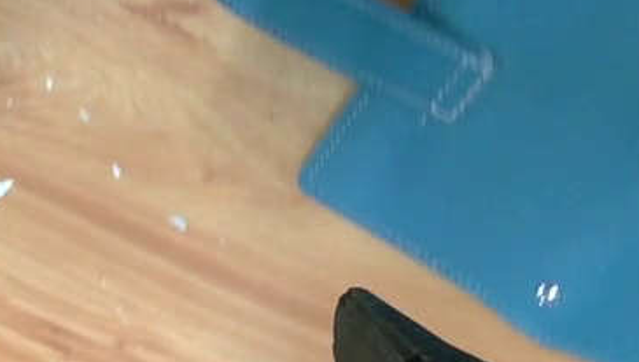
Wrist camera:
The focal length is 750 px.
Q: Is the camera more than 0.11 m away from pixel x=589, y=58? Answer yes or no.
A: yes
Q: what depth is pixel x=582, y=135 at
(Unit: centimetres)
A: Roughly 21 cm.
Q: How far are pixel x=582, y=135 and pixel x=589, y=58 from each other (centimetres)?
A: That's roughly 2 cm.
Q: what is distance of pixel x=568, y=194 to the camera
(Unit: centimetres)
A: The depth is 22 cm.
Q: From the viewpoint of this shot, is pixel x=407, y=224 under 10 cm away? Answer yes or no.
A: no
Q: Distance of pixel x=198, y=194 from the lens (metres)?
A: 0.24 m from the camera.
